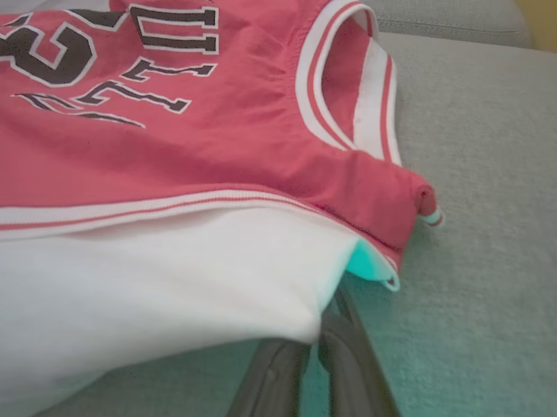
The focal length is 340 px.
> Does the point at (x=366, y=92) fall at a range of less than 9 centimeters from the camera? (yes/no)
no
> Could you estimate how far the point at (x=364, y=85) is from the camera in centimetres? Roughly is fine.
20 centimeters
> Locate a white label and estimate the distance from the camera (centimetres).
no white label in view
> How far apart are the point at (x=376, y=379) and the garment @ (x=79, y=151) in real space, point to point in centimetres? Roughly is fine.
15 centimeters
